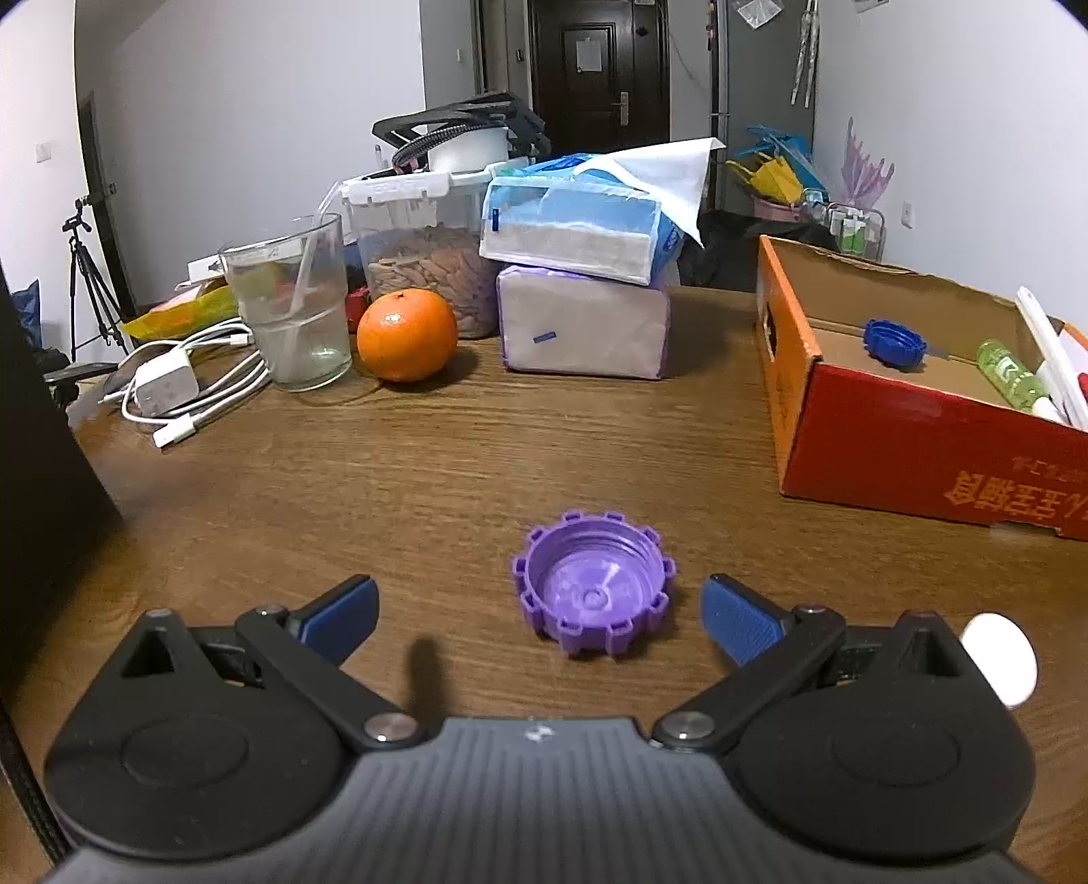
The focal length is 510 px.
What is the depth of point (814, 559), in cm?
18.7
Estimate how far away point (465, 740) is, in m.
0.06
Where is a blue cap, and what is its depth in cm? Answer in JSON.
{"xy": [893, 343], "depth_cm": 30.7}
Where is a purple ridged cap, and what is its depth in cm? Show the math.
Location: (593, 591)
Edges: (514, 584), (672, 584)
Apparent size = 672 - 514 = 158 px
True size: about 5.3 cm
Distance from the camera = focal length * true size / apparent size = 510 * 5.3 / 158 = 17.1 cm
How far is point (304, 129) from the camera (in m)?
2.07
